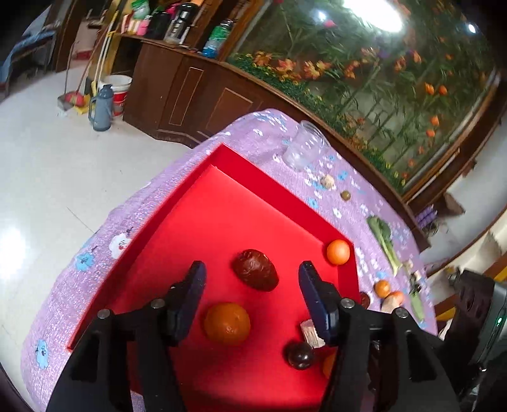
Looking at the brown date, how wide is it in cm? Roughly is fine.
Answer:
3 cm
Hey, which is nearer the camera, the red tray or the brown date?
Answer:
the brown date
How far back from the lens is the dark round fruit in cm? Roughly is fine.
Answer:
13 cm
